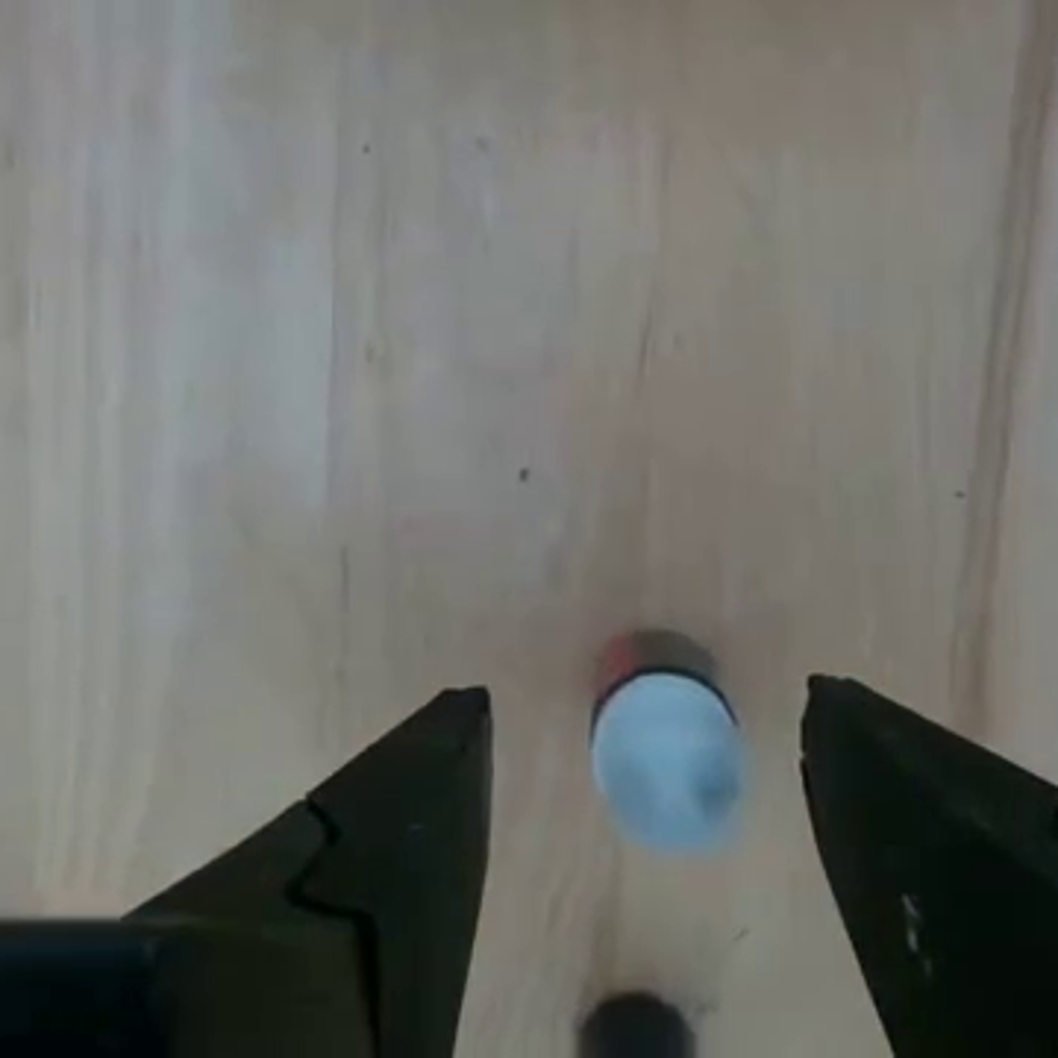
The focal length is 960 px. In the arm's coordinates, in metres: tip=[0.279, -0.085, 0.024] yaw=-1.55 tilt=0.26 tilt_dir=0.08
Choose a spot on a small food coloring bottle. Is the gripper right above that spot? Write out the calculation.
Small food coloring bottle: pixel (665, 756)
Spot straight below the gripper: (638, 699)
Error right in the picture ≈ 0.003 m
Error up in the picture ≈ -0.006 m
Picture right, in the arm's axes = (cos(yaw), sin(yaw)) = (cos(-1.55), sin(-1.55)) = (0.021, -1.000)
Picture up, in the arm's axes = (-sin(yaw), cos(yaw)) = (1.000, 0.021)
Move = error right × picture right + error up × picture up = 0.003 × (0.021, -1.000) + (-0.006) × (1.000, 0.021) = (-0.006, -0.003) m
Goal = tip + move = (0.279, -0.085) + (-0.006, -0.003) = (0.273, -0.088) m
Distance to move = √((-0.006)² + (-0.003)²) = 0.007 m
Lined up (within 0.02 m)? 0.007 < 0.02, so yes
